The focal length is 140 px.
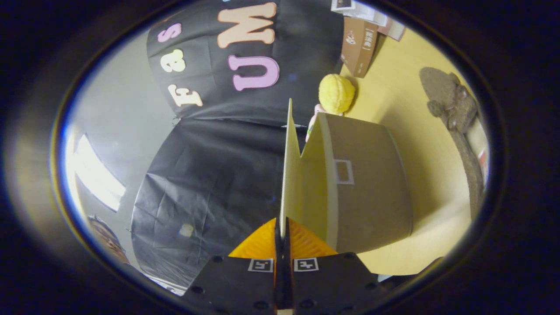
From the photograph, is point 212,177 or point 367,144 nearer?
point 367,144

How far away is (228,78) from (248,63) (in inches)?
7.73

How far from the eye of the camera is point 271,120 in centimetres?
101.3

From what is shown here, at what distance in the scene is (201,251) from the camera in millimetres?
547

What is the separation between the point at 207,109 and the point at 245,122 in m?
0.37

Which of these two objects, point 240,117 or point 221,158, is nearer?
point 221,158

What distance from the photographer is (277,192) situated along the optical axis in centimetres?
76.9

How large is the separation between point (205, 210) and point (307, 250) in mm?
791

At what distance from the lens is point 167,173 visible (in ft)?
2.59

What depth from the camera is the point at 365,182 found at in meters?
0.17

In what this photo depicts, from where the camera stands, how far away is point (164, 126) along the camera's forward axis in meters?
1.10

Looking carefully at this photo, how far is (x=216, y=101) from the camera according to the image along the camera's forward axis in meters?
0.92

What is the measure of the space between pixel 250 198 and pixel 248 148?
375 mm

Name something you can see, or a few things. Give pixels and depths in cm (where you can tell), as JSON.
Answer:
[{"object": "yellow tabletop", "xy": [420, 131]}, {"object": "yellow ball", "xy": [336, 93], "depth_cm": 37.6}, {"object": "storage box lid", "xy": [288, 175]}, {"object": "brown carton", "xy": [359, 46]}, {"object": "brown storage box", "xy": [372, 192], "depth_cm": 16.7}]

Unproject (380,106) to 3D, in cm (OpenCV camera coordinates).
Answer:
(24.6, -16.3, 27.6)

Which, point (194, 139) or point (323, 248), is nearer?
point (323, 248)

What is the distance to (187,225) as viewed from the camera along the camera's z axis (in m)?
0.62

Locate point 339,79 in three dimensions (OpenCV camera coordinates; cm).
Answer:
(17.3, -29.7, 35.1)
